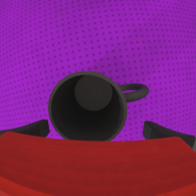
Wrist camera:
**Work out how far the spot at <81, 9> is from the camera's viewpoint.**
171 millimeters, roughly.

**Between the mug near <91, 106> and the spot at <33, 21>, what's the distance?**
Somewhere around 200 millimeters.

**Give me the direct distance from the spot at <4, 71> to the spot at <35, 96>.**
98 millimeters or so.

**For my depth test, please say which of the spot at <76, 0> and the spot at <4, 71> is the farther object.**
It would be the spot at <4, 71>.

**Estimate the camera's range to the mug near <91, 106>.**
204 millimeters, roughly.

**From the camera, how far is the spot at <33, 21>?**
Approximately 175 millimeters.

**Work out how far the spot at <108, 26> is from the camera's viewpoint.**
Close to 177 millimeters.

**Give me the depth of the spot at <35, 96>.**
Depth: 206 millimeters.

